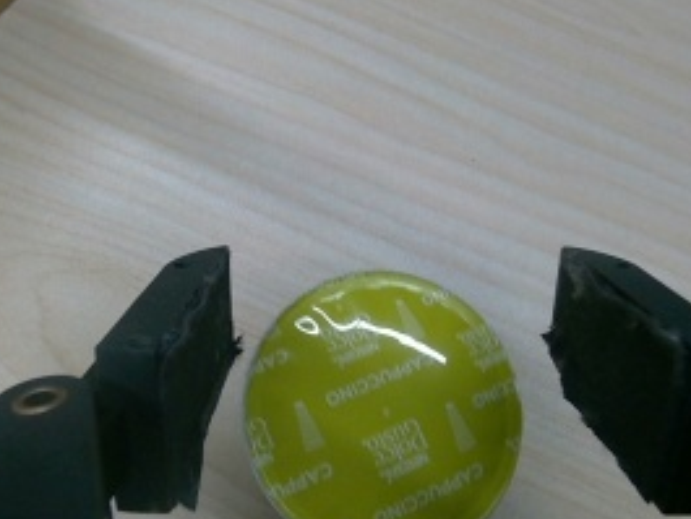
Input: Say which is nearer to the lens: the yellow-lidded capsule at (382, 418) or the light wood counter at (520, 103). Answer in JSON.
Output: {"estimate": "yellow-lidded capsule"}
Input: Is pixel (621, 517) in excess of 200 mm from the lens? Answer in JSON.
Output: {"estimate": false}
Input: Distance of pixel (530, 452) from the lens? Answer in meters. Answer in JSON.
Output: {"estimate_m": 0.139}
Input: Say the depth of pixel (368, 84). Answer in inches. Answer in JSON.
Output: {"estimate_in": 7.0}
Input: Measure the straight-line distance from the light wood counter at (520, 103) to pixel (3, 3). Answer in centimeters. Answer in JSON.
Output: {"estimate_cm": 16.4}
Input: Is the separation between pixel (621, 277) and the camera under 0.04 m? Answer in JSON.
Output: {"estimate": false}
